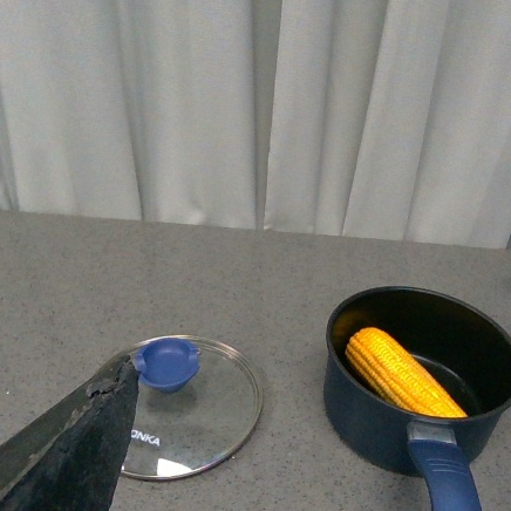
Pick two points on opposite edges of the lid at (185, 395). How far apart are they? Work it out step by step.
Real size: about 12.2 cm
Edge pixels: (175, 335), (198, 473)
Size in the image = sqrt((198 - 175)^2 + (473 - 335)^2) = 140 px
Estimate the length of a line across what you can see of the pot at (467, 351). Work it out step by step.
Real size: about 13.3 cm
Edge pixels: (325, 406), (489, 434)
Size in the image = sqrt((489 - 325)^2 + (434 - 406)^2) = 166 px
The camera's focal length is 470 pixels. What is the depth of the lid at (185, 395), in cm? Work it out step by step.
Depth = focal length * real size / size in the image = 470 * 12.2 / 140 = 41.0 cm
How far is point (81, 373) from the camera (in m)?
0.463
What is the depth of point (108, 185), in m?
0.714
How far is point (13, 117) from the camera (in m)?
0.661
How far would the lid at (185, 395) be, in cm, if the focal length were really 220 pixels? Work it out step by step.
Depth = focal length * real size / size in the image = 220 * 12.2 / 140 = 19.2 cm
